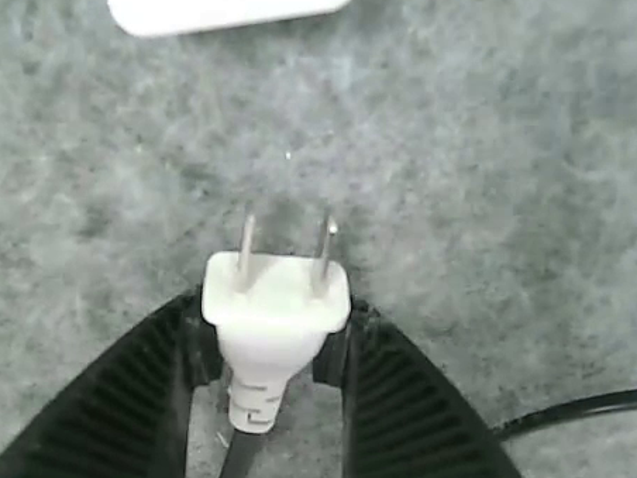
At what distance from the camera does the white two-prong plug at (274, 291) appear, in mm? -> Approximately 108mm.
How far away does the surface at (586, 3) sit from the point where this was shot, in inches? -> Approximately 3.8in.
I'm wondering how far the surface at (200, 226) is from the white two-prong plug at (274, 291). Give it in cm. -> Approximately 1.8cm.
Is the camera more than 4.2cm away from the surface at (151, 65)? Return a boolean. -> True
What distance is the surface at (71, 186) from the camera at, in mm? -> Approximately 108mm.
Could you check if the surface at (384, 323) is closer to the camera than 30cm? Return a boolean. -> True
